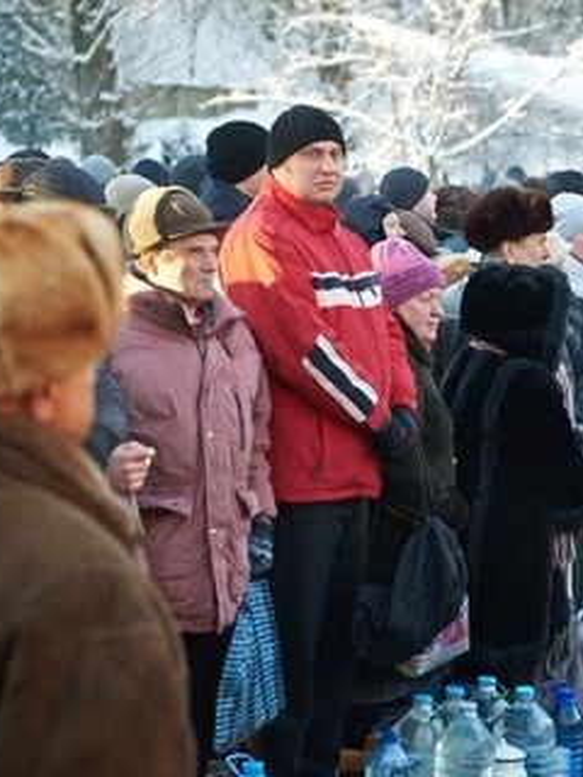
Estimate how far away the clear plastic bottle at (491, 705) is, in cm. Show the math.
Edges: (480, 675), (499, 727)
True span ≈ 18.5 cm
Apparent span = √((499 - 480)² + (727 - 675)²) = 55 px
Focal length ≈ 2270 px
Depth = focal length · true span / apparent span = 2270 · 18.5 / 55 = 763.5 cm
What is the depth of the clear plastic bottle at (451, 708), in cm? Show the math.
Edges: (462, 684), (440, 725)
True span ≈ 15.1 cm
Apparent span = √((462 - 440)² + (725 - 684)²) = 47 px
Depth = focal length · true span / apparent span = 2270 · 15.1 / 47 = 729.3 cm
